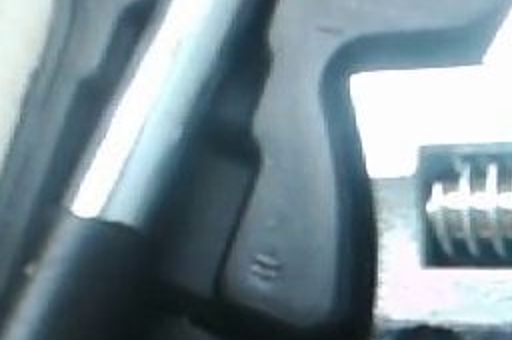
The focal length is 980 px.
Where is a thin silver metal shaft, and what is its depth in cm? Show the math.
Location: (131, 159)
Edges: (156, 15), (226, 49)
Size in pixels = √((226 - 156)² + (49 - 15)²) = 78 px
Actual size ≈ 1.1 cm
Distance = focal length · actual size / size in pixels = 980 · 1.1 / 78 = 13.8 cm
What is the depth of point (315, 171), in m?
0.14
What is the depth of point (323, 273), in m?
0.14
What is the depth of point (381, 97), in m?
0.13
